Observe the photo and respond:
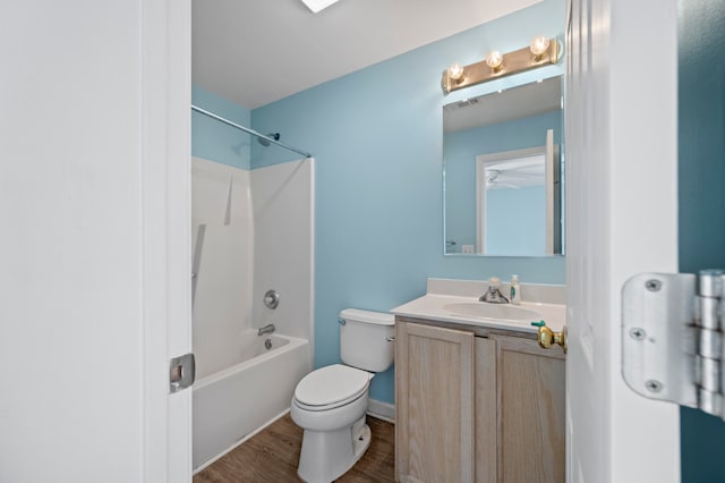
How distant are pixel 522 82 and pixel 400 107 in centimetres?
72

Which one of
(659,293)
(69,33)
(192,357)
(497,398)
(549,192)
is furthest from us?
(549,192)

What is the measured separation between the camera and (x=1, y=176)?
1.29 ft

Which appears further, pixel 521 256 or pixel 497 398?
pixel 521 256

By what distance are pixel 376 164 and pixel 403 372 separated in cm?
134

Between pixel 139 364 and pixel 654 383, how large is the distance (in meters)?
0.70

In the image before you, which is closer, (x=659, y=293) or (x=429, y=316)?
(x=659, y=293)

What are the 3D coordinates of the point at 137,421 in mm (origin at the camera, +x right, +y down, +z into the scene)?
(-395, 316, 511)

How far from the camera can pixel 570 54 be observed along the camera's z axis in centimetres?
67

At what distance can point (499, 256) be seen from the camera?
1.65m

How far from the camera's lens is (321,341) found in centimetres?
227

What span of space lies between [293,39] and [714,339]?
2.19 m

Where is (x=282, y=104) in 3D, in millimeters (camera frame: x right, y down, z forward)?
(-694, -1186, 2523)

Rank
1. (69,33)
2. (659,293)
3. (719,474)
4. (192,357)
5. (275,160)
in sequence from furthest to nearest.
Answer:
(275,160), (192,357), (69,33), (719,474), (659,293)

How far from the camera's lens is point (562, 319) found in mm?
1269

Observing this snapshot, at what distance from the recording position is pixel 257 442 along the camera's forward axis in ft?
5.78

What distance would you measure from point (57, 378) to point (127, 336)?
3.7 inches

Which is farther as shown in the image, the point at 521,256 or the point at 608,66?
the point at 521,256

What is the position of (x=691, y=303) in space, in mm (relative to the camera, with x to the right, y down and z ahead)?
(257, 48, 227)

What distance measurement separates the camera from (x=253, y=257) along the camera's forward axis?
264 centimetres

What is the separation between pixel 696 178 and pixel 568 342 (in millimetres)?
469

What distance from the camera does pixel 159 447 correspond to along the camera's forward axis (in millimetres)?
529

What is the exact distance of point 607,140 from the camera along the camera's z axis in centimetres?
26
